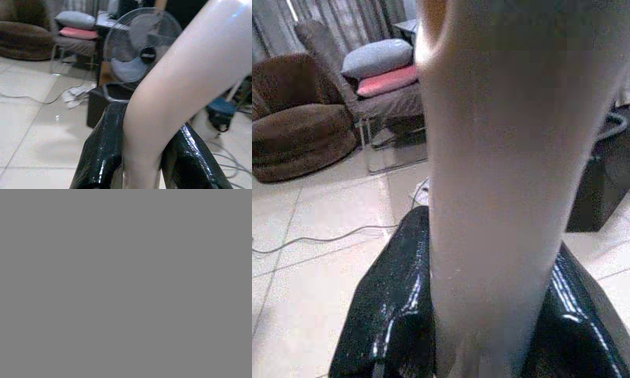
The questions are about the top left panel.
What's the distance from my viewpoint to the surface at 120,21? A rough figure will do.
76 centimeters.
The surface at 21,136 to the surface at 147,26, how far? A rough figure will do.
92 centimeters.
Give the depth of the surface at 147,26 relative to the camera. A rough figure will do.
78 centimeters.
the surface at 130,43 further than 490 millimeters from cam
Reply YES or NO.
YES.
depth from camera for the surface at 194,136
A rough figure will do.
6 centimeters.
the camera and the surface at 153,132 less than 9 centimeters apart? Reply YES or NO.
YES.
